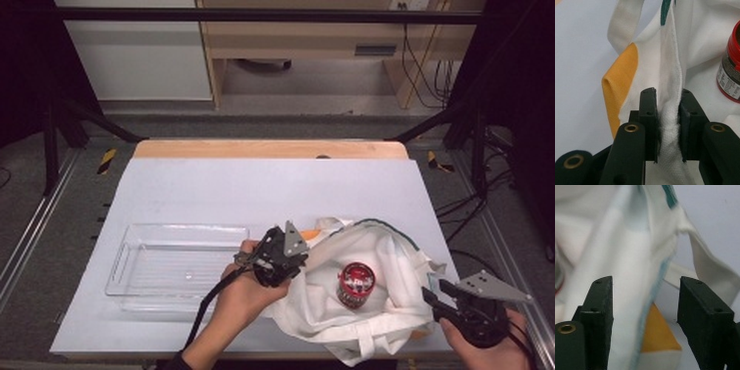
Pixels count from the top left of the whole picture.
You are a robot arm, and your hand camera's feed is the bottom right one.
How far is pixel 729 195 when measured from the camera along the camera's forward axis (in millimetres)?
338

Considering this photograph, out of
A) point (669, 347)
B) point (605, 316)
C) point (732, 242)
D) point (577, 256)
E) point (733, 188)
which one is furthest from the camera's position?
point (733, 188)

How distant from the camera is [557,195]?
0.748 feet

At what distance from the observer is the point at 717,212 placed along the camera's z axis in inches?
12.23

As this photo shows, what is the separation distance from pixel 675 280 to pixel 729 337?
159mm

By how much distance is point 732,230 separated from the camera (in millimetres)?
294

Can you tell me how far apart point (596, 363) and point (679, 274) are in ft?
0.558

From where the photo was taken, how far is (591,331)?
74mm

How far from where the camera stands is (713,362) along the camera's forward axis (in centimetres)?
7.8

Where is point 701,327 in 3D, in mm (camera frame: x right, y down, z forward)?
(19, 18, 79)

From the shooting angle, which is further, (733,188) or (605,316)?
(733,188)

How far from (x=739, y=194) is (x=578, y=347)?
1.176ft

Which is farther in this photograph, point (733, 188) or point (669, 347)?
point (733, 188)

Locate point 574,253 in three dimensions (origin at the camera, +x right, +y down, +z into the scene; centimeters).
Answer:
(-7.5, -2.5, 21.1)

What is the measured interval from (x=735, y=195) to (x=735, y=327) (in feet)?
1.055

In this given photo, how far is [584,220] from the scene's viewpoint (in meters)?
0.228

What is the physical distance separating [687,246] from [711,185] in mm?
144

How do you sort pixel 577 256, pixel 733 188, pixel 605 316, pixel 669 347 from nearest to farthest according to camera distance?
pixel 605 316 → pixel 669 347 → pixel 577 256 → pixel 733 188

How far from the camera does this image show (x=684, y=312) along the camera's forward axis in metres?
0.095

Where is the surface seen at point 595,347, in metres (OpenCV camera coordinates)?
(-0.019, 0.026, 0.076)

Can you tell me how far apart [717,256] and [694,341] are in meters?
0.195

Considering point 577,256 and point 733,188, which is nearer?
point 577,256

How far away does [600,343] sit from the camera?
75 millimetres
